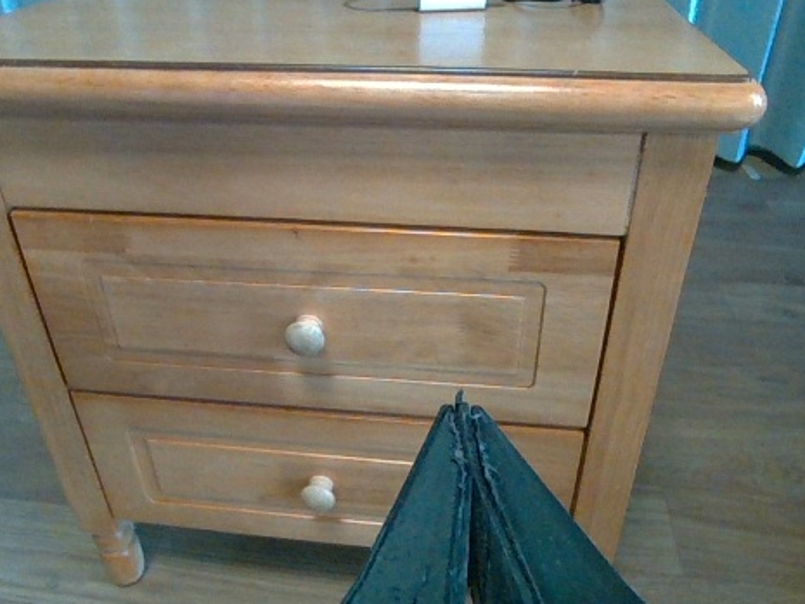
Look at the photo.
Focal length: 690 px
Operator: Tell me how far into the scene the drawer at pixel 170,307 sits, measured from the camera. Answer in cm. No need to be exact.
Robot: Estimated at 45 cm.
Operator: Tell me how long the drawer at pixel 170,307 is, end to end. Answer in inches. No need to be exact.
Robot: Maybe 15 in.
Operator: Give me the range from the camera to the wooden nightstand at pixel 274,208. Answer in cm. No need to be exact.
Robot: Close to 41 cm.
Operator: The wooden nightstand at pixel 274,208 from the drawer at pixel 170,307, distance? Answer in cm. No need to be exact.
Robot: Somewhere around 11 cm.
